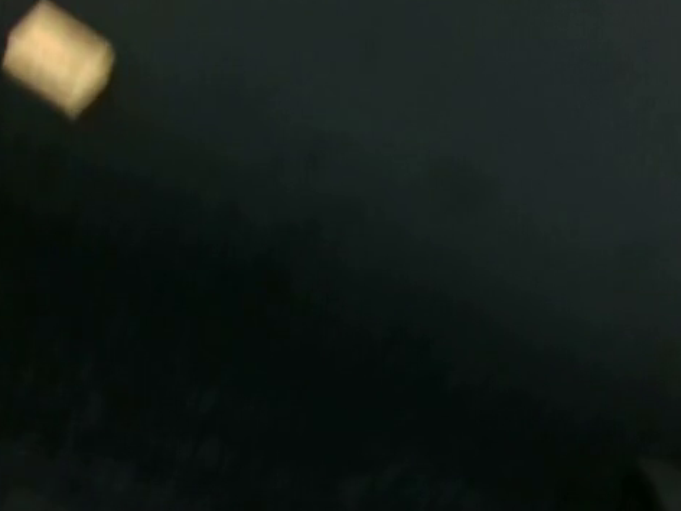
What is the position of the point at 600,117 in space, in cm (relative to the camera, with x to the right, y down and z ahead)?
(10.2, -5.4, 34.5)

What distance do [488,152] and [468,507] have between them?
0.437ft

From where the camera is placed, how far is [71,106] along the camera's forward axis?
0.317 m

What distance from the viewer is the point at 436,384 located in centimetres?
32.2

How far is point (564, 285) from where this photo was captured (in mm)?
331

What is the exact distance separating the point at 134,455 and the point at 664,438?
0.197 metres

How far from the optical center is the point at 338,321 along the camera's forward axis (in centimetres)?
32.0

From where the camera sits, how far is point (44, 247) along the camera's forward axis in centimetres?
30.7

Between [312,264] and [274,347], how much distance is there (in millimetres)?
34

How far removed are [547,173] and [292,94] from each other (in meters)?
0.102

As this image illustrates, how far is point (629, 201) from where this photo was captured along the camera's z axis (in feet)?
1.116

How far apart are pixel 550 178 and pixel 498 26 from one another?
6.4cm

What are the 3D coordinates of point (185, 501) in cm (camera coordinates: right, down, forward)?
(-5.4, 8.6, 30.0)

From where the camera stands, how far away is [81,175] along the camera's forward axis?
31.4 cm

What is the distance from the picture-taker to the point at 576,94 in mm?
346

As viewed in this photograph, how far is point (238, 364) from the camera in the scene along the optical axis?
31.1 centimetres

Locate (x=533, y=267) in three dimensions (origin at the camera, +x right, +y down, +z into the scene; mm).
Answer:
(73, 5, 330)

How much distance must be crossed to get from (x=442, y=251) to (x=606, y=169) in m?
0.073
